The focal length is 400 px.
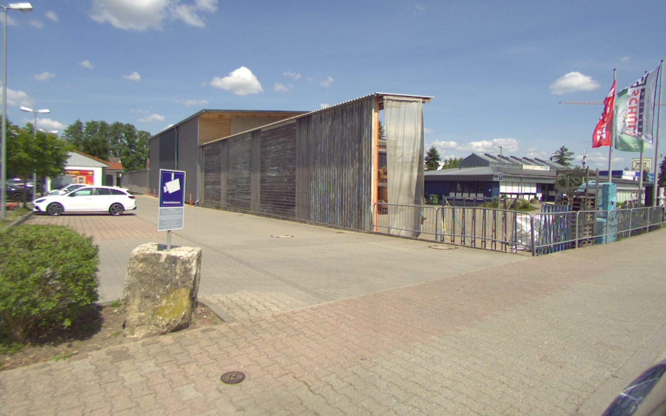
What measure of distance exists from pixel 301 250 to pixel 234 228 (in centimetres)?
614

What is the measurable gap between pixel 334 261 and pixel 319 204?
371 inches

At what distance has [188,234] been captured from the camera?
12.5 m

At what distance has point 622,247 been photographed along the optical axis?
11.6 m

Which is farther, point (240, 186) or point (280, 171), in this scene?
point (240, 186)

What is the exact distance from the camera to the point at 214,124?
3315 cm

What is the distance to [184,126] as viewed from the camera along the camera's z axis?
36.0m

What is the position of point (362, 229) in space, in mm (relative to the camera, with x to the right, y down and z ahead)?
(1083, 777, 14950)

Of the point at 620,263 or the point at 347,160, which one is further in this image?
the point at 347,160

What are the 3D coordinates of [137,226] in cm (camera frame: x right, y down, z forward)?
(-742, 68, 1470)

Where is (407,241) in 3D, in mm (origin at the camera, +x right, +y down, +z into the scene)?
(2196, 960, 11862)

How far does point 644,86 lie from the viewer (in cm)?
2117

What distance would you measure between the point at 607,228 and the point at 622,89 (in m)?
13.4

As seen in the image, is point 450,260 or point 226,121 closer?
point 450,260

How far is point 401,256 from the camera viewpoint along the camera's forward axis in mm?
9026

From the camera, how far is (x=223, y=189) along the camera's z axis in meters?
27.9

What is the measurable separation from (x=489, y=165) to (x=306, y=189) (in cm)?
4557

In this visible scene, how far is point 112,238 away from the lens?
10877 mm

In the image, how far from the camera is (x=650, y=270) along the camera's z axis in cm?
810

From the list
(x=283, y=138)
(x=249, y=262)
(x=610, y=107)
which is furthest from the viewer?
(x=610, y=107)

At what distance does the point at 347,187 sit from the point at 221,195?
50.1ft

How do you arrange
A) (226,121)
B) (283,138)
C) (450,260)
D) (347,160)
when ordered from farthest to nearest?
(226,121)
(283,138)
(347,160)
(450,260)

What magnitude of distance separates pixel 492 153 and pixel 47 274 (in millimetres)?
62540
